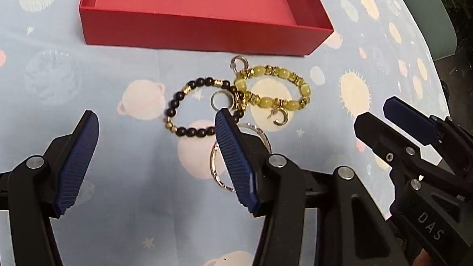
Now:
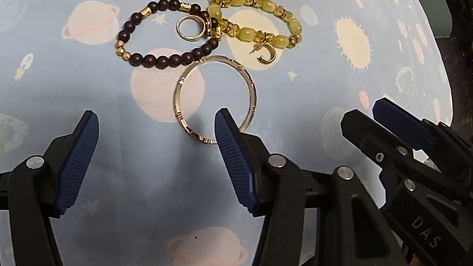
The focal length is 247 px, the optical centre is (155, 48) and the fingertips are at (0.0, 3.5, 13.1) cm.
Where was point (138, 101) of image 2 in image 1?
[183, 164]
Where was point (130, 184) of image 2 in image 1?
[178, 224]
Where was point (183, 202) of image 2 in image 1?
[216, 236]
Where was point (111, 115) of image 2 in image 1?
[163, 176]
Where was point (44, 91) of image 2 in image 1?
[107, 158]
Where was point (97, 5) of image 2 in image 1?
[146, 83]
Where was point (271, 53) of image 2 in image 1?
[284, 116]
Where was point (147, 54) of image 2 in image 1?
[190, 127]
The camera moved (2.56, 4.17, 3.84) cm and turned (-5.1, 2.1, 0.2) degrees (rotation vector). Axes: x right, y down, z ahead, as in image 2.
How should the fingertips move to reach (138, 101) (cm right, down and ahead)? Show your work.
Same point in image 1: (183, 164)
Lens distortion: too large to triangulate
Depth by eye ~ 14.5 cm
Right of the camera = (x - centre x) * depth / focal length = (138 - 155) * 14.5 / 247 = -1.0 cm
Down from the camera = (y - centre y) * depth / focal length = (101 - 48) * 14.5 / 247 = 3.1 cm
Offset = (right, down, depth) - fingertips = (-1.0, 3.1, 14.5) - (0.0, 3.5, 13.1) = (-1.0, -0.4, 1.4) cm
Is that point where the fingertips would close? maybe
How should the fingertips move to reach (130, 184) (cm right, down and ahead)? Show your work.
Same point in image 1: (178, 224)
Lens distortion: too large to triangulate
Depth by eye ~ 12.3 cm
Right of the camera ~ -1.4 cm
Down from the camera ~ 7.6 cm
Offset = (right, down, depth) - fingertips = (-1.4, 7.6, 12.3) - (0.0, 3.5, 13.1) = (-1.4, 4.1, -0.8) cm
Is that point where the fingertips would close? no
